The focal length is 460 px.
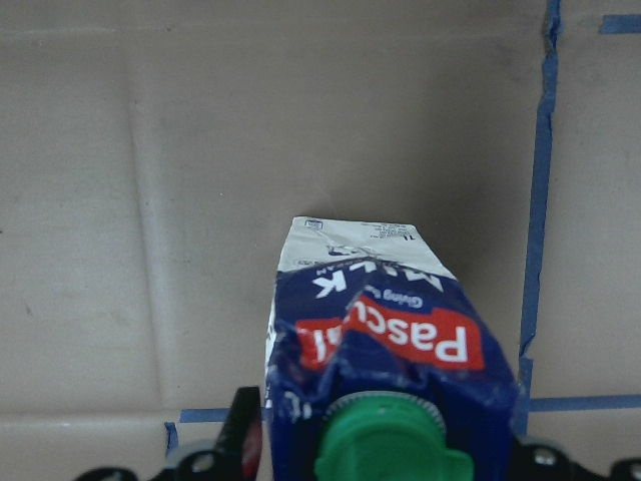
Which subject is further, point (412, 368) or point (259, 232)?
point (259, 232)

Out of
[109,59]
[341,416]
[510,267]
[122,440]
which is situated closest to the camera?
[341,416]

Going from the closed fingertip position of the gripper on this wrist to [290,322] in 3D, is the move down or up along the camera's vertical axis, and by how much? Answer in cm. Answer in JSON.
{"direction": "up", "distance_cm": 3.5}

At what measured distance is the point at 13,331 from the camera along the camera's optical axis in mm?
297

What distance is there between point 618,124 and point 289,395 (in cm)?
26.7

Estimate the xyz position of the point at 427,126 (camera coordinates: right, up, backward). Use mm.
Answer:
(59, 65, -272)

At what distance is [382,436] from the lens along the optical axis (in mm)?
103

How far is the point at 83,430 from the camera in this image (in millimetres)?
313

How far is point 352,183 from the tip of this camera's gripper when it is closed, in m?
0.151

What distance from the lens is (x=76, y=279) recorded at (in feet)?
0.951

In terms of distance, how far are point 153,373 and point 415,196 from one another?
204mm

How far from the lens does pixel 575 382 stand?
0.310 metres

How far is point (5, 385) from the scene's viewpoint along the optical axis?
1.002 feet

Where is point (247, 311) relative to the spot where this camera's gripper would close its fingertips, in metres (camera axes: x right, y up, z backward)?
(-0.061, 0.013, -0.136)

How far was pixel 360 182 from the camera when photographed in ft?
0.915

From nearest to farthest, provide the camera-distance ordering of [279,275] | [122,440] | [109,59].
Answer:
[279,275] < [109,59] < [122,440]

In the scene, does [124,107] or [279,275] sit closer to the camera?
[279,275]

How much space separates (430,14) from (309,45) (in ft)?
0.227

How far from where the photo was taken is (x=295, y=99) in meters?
0.268

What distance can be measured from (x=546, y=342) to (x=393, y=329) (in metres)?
0.220

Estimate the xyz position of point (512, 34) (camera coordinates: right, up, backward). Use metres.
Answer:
(0.105, 0.115, -0.261)

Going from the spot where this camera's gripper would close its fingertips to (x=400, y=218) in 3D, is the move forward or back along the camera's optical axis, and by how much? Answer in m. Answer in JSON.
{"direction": "forward", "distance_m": 0.124}

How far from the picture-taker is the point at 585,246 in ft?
0.948

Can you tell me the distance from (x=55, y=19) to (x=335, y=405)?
10.50 inches

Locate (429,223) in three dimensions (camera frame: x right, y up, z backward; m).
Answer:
(0.063, 0.008, -0.285)

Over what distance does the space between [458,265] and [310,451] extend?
20.5 centimetres

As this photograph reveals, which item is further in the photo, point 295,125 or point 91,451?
point 91,451
